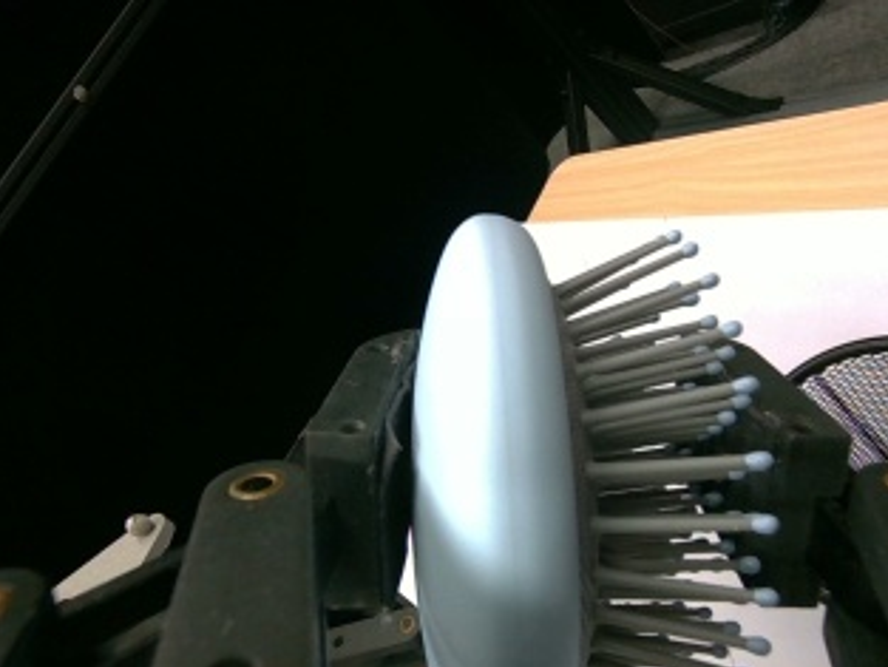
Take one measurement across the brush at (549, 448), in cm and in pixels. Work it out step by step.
True size ≈ 4.4 cm
Endpoints: (415, 448), (758, 448)
Size in pixels = 758 − 415 = 343 px
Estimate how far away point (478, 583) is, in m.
0.066
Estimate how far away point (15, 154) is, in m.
0.893
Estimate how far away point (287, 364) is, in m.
1.207
